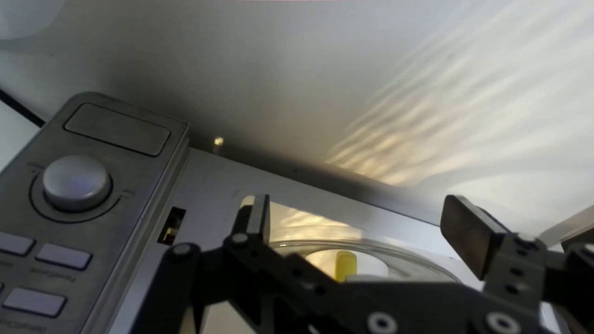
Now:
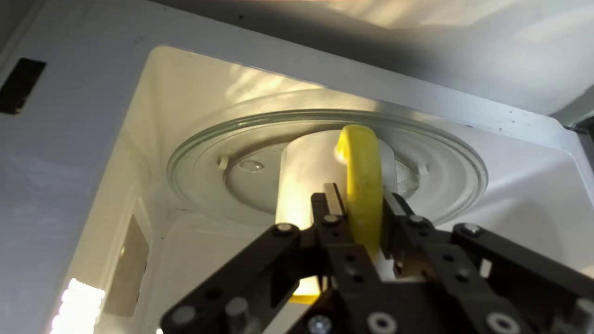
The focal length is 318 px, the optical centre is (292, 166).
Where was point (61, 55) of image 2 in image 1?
[193, 204]
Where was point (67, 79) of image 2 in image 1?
[197, 220]
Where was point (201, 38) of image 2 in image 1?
[272, 189]
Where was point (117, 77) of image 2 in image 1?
[224, 219]
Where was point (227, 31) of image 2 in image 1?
[287, 184]
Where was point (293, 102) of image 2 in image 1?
[325, 231]
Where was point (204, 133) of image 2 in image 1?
hidden
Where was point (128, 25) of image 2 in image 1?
[230, 182]
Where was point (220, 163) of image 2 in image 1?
hidden
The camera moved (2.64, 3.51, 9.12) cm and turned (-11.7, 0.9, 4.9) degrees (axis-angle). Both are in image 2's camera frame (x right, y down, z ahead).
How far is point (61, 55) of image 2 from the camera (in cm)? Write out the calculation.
Same point in image 1: (193, 204)
Lens distortion: small
With the camera's turn undone = (193, 204) rotated by (11.7, -0.9, -4.9) degrees = (189, 147)
Disparity in x = 189 − 61 = 128 px
Pixels from centre = 189 − 292 = -103 px
Depth = (focal length × move right − pixels from centre × move ahead) ÷ disparity = (318 × 2.64 − (-103) × 9.12) ÷ 128 = (839.52 − (-939.36)) ÷ 128 = 1778.88 ÷ 128 = 13.9 cm
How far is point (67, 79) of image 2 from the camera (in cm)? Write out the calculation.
Same point in image 1: (197, 220)
Lens distortion: small
With the camera's turn undone = (197, 220) rotated by (11.7, -0.9, -4.9) degrees = (195, 163)
Disparity in x = 195 − 67 = 128 px
Pixels from centre = 195 − 292 = -97 px
Depth = (focal length × move right − pixels from centre × move ahead) ÷ disparity = (318 × 2.64 − (-97) × 9.12) ÷ 128 = (839.52 − (-884.64)) ÷ 128 = 1724.16 ÷ 128 = 13.5 cm
